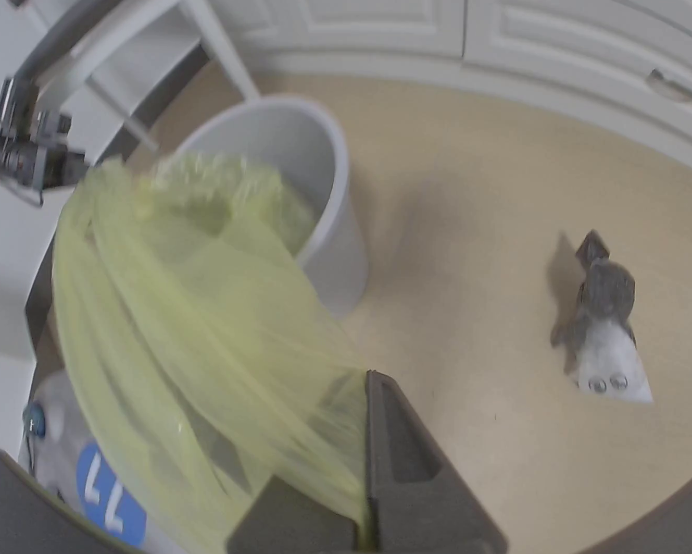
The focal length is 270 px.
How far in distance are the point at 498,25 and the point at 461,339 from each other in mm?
517

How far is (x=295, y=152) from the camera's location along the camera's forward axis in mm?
283

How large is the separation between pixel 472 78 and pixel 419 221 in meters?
0.347

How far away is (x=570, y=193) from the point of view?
0.358 m

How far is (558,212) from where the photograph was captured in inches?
14.11

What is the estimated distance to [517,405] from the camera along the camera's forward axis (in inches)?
12.26

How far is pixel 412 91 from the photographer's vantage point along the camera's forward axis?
0.502 metres

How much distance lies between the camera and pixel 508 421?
309 millimetres

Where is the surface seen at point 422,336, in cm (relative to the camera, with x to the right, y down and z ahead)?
(10.6, 8.5, 37.2)

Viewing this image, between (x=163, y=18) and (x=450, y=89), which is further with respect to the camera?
(x=163, y=18)

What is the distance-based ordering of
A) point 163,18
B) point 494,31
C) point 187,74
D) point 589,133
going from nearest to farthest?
point 494,31 < point 589,133 < point 163,18 < point 187,74

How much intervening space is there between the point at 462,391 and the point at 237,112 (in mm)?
441

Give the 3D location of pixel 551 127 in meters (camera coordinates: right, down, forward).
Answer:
(0.407, -0.281, 0.394)

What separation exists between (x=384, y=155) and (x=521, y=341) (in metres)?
0.392

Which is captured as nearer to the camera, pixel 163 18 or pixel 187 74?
pixel 163 18

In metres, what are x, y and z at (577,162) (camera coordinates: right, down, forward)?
(0.425, -0.196, 0.365)

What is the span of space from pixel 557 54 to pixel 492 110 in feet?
0.565

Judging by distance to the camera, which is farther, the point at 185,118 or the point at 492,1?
the point at 185,118

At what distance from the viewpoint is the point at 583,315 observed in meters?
0.266

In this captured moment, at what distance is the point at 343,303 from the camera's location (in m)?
0.362

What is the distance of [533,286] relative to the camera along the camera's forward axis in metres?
0.345

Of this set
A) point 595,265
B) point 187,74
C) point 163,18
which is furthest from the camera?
point 187,74

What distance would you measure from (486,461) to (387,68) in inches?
30.02
